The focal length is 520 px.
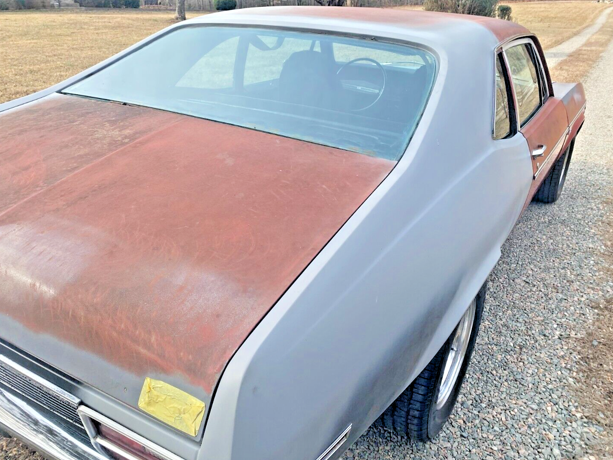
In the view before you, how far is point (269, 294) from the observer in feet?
3.93

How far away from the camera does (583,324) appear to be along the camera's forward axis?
8.98 ft

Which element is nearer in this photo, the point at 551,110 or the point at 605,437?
the point at 605,437

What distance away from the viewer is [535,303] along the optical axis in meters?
2.91

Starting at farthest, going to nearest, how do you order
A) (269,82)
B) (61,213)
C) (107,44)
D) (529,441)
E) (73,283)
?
(107,44) > (269,82) > (529,441) > (61,213) > (73,283)

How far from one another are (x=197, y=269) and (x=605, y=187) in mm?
4549

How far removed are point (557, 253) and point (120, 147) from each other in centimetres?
289

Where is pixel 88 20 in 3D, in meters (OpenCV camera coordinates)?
(-6.63, -6.36, 15.59)

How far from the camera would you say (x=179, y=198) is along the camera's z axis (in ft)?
5.10

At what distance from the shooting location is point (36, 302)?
1268mm

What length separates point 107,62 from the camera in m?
2.71

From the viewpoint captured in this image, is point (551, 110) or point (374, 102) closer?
point (374, 102)

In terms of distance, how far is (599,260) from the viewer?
11.1 feet

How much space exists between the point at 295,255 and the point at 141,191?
60 cm

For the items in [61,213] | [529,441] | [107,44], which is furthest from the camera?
[107,44]

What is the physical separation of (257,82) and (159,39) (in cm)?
56

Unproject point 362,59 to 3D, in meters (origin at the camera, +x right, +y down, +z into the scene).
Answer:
(0.27, -0.83, 2.48)

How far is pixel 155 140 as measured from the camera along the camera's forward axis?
6.37 ft

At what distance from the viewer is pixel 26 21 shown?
1445 cm

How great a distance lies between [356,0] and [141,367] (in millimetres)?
21050

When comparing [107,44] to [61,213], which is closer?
[61,213]

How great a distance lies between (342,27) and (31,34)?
1262 centimetres

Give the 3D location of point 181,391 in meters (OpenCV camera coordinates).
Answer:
(-0.26, 0.34, 1.09)
